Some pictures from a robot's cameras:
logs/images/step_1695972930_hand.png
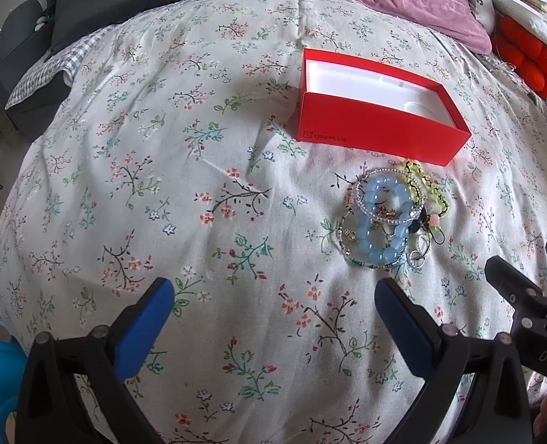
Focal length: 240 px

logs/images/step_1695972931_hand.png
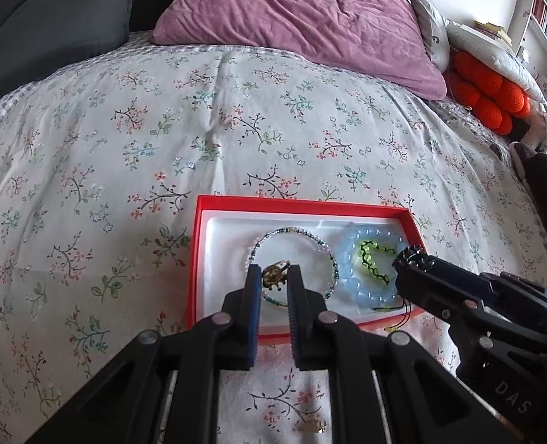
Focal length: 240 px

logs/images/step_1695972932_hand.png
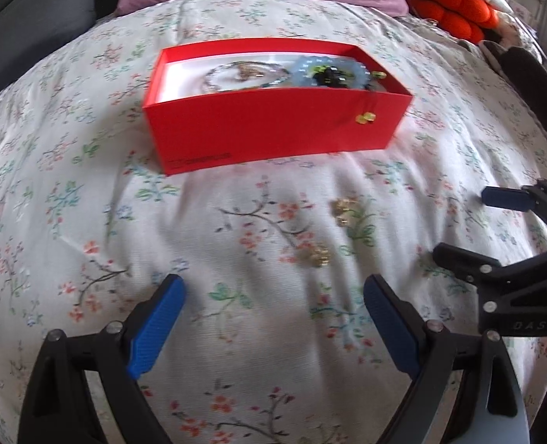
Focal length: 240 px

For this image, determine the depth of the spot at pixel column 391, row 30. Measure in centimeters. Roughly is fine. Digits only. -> 29
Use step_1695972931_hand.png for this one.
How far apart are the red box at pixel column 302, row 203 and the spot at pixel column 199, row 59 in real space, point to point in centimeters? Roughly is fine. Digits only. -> 32
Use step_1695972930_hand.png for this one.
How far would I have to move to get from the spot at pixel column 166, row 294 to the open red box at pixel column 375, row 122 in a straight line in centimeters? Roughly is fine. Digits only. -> 20
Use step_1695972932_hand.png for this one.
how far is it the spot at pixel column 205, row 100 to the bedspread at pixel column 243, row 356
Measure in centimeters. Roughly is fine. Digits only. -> 13
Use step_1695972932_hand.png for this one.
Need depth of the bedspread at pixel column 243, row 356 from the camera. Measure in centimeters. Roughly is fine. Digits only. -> 10
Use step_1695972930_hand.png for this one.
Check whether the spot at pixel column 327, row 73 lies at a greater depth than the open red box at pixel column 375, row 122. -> Yes.
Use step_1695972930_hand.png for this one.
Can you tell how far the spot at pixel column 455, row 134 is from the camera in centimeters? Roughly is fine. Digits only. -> 17
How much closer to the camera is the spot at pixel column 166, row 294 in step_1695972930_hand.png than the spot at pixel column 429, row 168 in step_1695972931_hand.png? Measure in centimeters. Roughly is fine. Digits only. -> 22
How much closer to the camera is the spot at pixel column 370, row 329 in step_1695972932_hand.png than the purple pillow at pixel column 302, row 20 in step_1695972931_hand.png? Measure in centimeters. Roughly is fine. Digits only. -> 29
